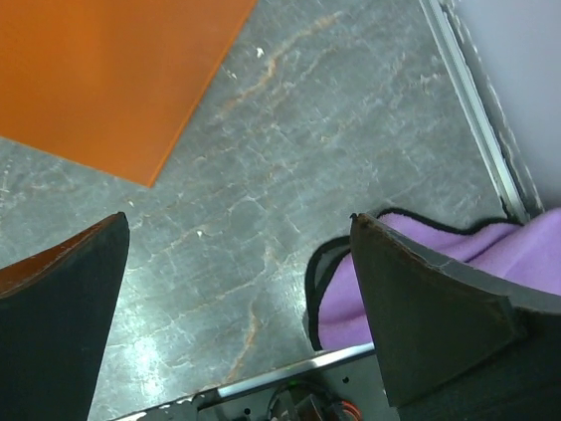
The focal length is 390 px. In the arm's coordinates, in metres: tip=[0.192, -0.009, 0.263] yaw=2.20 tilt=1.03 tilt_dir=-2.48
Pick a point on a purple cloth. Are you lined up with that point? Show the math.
Purple cloth: at (517, 254)
Spot straight below the gripper: (254, 234)
Error right in the image ≈ 0.244 m
Error up in the image ≈ -0.020 m
Image right, in the arm's axes = (cos(yaw), sin(yaw)) = (cos(2.20), sin(2.20)) = (-0.589, 0.808)
Image up, in the arm's axes = (-sin(yaw), cos(yaw)) = (-0.808, -0.589)
Move = error right · image right + error up · image up = 0.244 · (-0.589, 0.808) + (-0.020) · (-0.808, -0.589) = (-0.128, 0.209) m
New position = tip + move = (0.192, -0.009) + (-0.128, 0.209) = (0.064, 0.200) m
Distance to move = √((-0.128)² + 0.209²) = 0.245 m
Lined up (within 0.02 m)? 0.245 ≥ 0.02, so no
